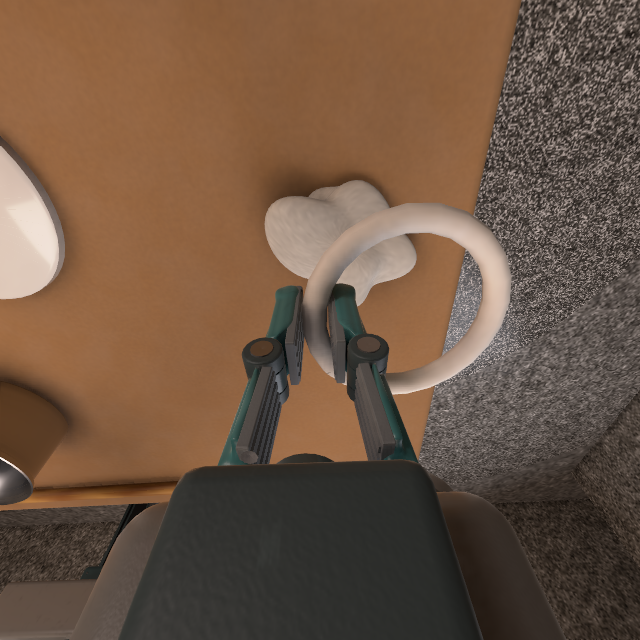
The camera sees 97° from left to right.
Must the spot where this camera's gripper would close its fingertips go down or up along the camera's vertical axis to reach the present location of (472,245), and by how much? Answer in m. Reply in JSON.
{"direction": "up", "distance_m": 0.032}

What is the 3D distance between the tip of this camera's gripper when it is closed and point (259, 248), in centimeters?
17.0

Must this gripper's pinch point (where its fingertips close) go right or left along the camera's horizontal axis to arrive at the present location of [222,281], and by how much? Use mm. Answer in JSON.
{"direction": "left", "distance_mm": 102}

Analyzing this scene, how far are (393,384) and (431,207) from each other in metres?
0.09

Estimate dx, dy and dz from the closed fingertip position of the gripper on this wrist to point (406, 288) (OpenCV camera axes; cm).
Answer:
(9.6, -3.5, 17.1)

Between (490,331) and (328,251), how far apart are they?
0.300ft

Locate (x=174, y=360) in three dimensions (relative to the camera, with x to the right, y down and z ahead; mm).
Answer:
(-186, 52, 362)

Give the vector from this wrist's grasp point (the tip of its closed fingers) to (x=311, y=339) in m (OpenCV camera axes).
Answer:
(-0.002, 0.008, -0.002)

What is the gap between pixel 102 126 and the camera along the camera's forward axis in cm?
22.2

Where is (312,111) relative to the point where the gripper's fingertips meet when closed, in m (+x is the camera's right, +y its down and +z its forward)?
(-0.004, -0.162, 0.082)

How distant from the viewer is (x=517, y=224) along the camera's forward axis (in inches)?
41.13

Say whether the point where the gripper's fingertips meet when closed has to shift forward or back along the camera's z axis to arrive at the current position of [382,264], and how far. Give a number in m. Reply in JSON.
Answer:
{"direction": "forward", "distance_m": 0.127}

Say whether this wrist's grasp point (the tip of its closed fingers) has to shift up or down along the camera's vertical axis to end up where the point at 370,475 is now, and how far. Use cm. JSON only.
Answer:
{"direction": "down", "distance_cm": 1.8}

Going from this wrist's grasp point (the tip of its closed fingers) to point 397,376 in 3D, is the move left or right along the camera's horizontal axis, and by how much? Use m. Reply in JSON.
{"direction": "right", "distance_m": 0.045}

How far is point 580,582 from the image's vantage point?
1.93 m

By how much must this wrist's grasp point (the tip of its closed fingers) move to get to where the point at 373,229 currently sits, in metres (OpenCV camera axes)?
(0.023, -0.037, -0.024)

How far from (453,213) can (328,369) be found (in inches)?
3.50

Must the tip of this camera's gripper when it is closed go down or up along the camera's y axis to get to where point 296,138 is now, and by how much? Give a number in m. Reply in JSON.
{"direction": "up", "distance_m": 0.147}

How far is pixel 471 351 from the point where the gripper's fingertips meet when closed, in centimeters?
8.3

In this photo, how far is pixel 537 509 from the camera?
229.6 cm
